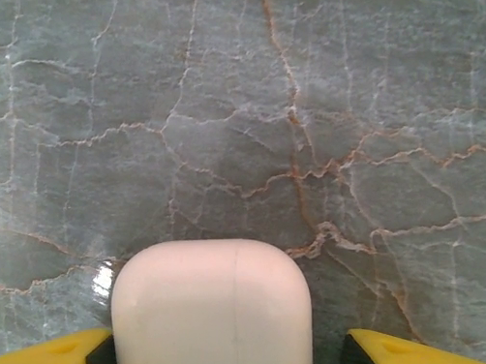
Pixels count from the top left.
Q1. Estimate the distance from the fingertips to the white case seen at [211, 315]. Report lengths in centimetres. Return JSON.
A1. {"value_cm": 1.8}

